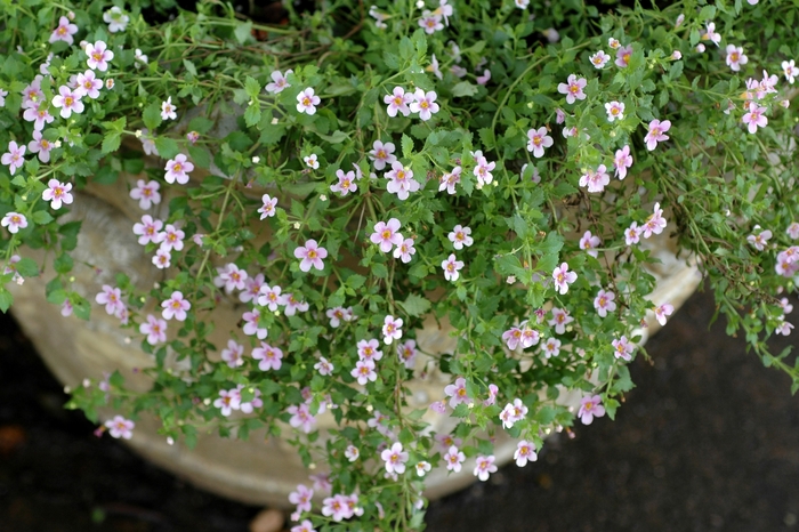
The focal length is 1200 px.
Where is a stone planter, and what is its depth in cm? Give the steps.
Pixel: (211, 450)
Edge pixels: (17, 319), (576, 404)
Span in the image = √((576 − 17)² + (404 − 319)²) = 565 px
True span ≈ 36.0 cm
Distance = focal length × true span / span in the image = 1200 × 36.0 / 565 = 76.5 cm
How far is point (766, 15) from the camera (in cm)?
61.2
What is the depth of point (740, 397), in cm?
95.1
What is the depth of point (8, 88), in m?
0.565
